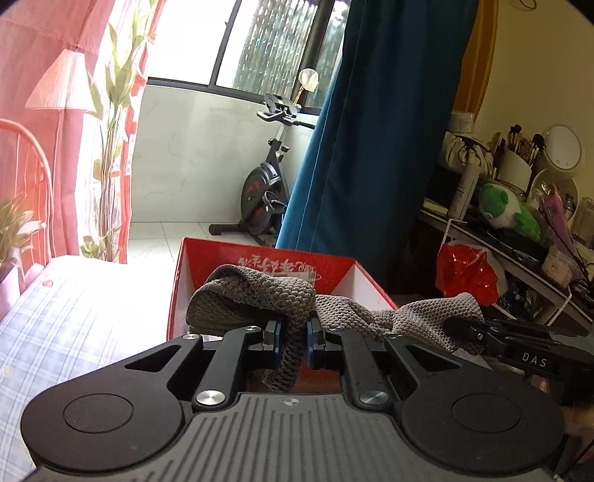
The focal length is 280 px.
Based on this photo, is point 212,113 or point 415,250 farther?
point 212,113

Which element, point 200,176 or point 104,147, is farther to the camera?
point 200,176

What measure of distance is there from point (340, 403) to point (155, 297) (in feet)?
1.575

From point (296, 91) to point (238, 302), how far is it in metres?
2.417

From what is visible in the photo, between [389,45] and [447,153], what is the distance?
1.124ft

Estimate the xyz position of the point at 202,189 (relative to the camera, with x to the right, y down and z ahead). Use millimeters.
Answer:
(-697, -478, 2044)

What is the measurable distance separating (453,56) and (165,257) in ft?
5.430

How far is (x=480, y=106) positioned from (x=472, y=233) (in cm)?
66.8

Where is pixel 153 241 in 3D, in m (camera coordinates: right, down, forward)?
(-0.921, -0.063, 1.672)

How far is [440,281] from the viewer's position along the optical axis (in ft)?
1.735

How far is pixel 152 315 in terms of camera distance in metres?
0.413

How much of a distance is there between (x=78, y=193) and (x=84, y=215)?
3.13 inches

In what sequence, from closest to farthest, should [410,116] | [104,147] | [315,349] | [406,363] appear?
[406,363]
[315,349]
[410,116]
[104,147]

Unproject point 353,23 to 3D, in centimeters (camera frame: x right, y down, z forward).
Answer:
(12.3, -45.8, 41.0)

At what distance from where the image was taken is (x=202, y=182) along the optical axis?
202.2 cm

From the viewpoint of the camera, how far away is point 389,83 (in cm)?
46.5

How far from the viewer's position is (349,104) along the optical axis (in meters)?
0.489

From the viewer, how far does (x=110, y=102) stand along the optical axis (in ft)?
1.804

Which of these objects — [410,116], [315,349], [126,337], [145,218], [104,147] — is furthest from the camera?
[145,218]

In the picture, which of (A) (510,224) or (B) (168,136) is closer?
(A) (510,224)

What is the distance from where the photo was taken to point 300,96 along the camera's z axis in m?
2.095

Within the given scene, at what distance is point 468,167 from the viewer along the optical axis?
0.581 metres

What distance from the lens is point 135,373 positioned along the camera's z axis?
6.3cm
